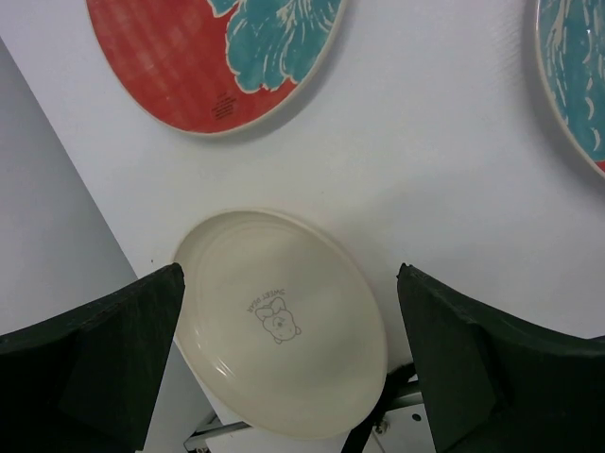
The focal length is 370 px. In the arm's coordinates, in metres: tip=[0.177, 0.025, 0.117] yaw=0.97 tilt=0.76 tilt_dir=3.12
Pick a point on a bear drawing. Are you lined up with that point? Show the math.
Bear drawing: pixel (278, 320)
Where the gripper would land if lowered vertically: (373, 215)
Gap right in the picture ≈ -0.076 m
Gap up in the picture ≈ -0.097 m
Picture right, in the arm's axes = (cos(yaw), sin(yaw)) = (cos(0.97), sin(0.97)) = (0.565, 0.825)
Picture up, in the arm's axes = (-sin(yaw), cos(yaw)) = (-0.825, 0.565)
Move = gap right × picture right + gap up × picture up = -0.076 × (0.565, 0.825) + (-0.097) × (-0.825, 0.565) = (0.037, -0.118) m
Target = tip + move = (0.177, 0.025) + (0.037, -0.118) = (0.214, -0.093) m
Length of the move = √(0.037² + (-0.118)²) = 0.124 m
Lined up (within 0.02 m)? 0.124 ≥ 0.02, so no
